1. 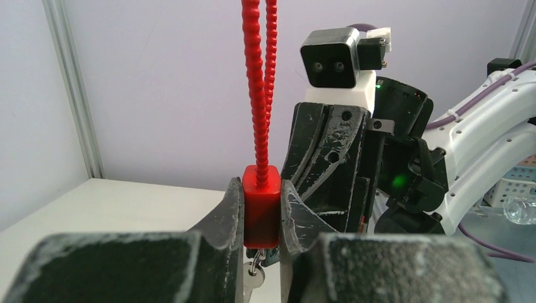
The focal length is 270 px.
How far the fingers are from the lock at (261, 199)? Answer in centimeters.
~2.9 cm
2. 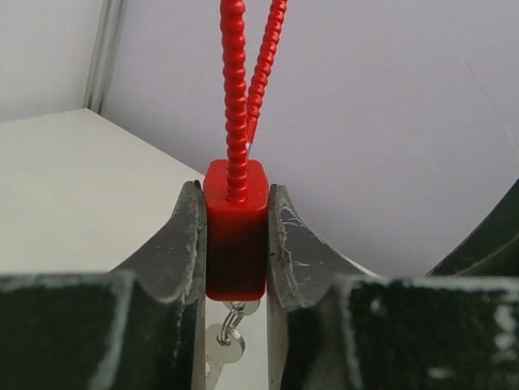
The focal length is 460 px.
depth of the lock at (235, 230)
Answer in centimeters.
~11.8 cm
